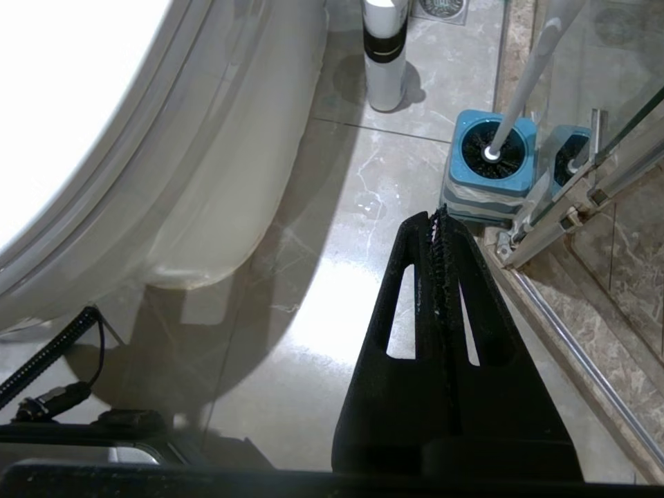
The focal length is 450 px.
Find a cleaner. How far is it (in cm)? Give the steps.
Pixel: (387, 66)
Opposite edges: (365, 55), (404, 55)
Size in the image = 404 − 365 = 39 px
Physical size ≈ 5.3 cm
Distance = focal length × physical size ÷ size in the image = 450 × 5.3 ÷ 39 = 61.2 cm
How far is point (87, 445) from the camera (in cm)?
38.3
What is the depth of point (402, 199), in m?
0.692
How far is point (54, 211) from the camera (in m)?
0.250
